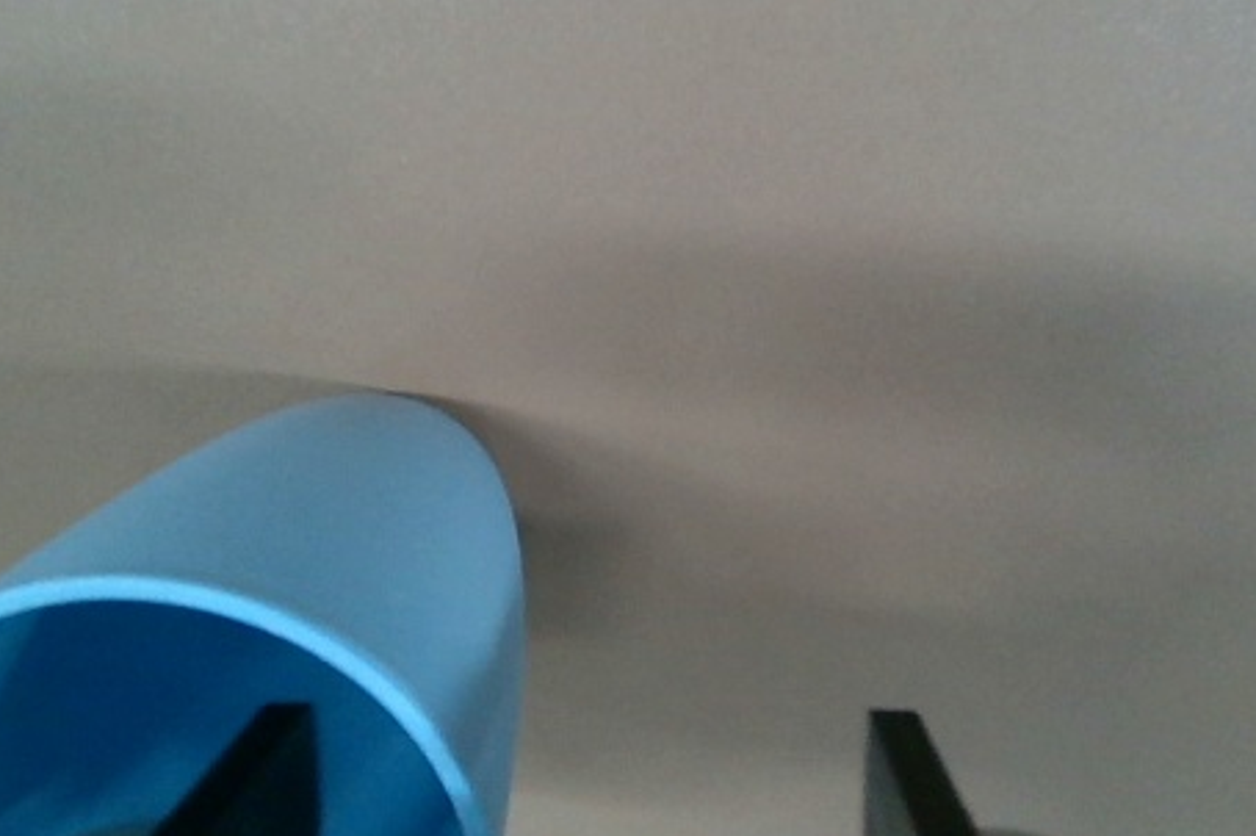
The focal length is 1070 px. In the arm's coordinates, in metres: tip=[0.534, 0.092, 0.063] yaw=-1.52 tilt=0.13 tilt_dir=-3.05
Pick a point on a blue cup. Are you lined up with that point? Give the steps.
Blue cup: at (322, 560)
Spot straight below the gripper: (614, 565)
Error right in the picture ~ -0.031 m
Error up in the picture ~ 0.044 m
Picture right, in the arm's axes = (cos(yaw), sin(yaw)) = (cos(-1.52), sin(-1.52)) = (0.051, -0.999)
Picture up, in the arm's axes = (-sin(yaw), cos(yaw)) = (0.999, 0.051)
Move = error right * picture right + error up * picture up = -0.031 * (0.051, -0.999) + 0.044 * (0.999, 0.051) = (0.042, 0.033) m
New position = tip + move = (0.534, 0.092) + (0.042, 0.033) = (0.576, 0.125) m
Length of the move = sqrt(0.042**2 + 0.033**2) = 0.053 m
Lined up (within 0.02 m)? 0.053 >= 0.02, so no
